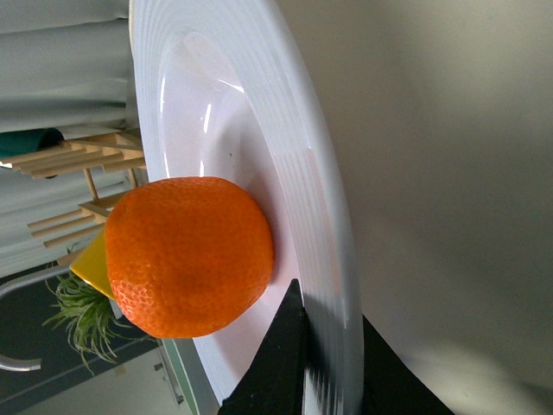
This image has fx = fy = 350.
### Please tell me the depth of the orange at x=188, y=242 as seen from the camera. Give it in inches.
5.0 inches

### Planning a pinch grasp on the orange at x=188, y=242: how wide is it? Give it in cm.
6.5 centimeters

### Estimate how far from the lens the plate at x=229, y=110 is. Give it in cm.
15.3 centimeters

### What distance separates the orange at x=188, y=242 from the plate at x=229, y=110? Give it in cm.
6.3 centimeters

